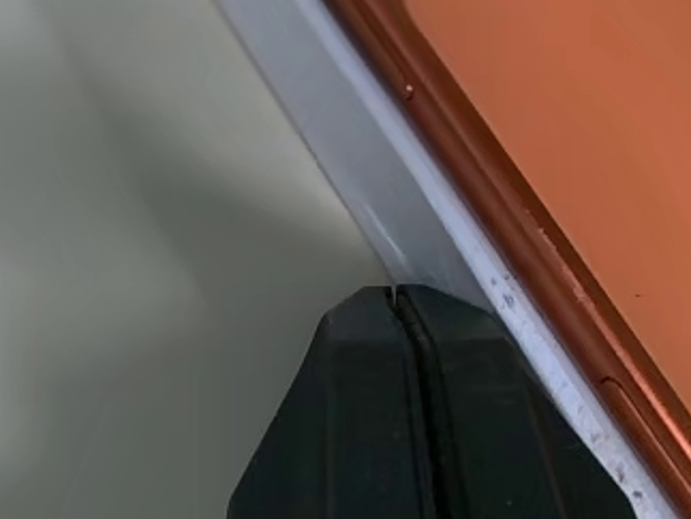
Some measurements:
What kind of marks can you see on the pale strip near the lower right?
Small dark specks and scuffs
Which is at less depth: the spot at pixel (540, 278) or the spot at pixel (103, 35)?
The spot at pixel (540, 278)
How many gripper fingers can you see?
Two
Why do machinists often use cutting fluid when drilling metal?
It cools and lubricates the drill bit so it cuts more smoothly and lasts longer.
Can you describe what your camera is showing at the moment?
My dark gripper fingers come up from the bottom of the view, with their tips by a pale strip that runs diagonally. To the left is a smooth grey-green surface with soft shadows, and to the upper right is a flat orange surface bordered by a shiny copper-coloured edge.
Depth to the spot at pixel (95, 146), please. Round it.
Approx. 11 centimeters
